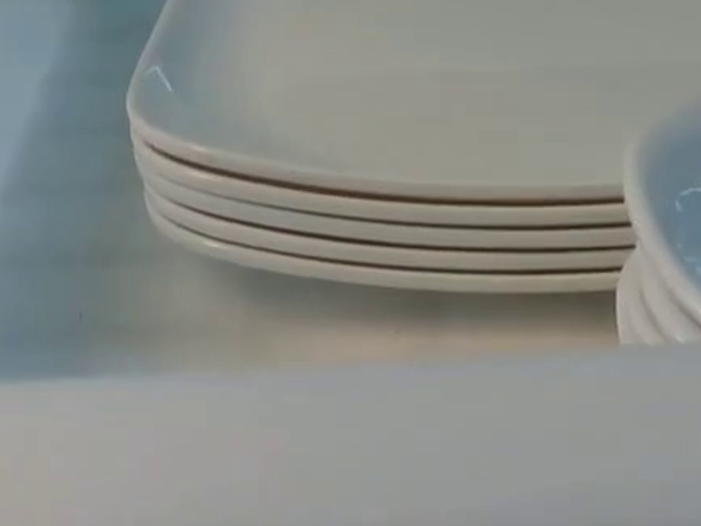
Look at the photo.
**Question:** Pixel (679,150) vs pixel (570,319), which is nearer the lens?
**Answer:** Looks like pixel (679,150).

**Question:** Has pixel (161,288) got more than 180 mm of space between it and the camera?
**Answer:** yep

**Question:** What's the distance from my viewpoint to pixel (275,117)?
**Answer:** Pixel (275,117) sits about 416 mm away.

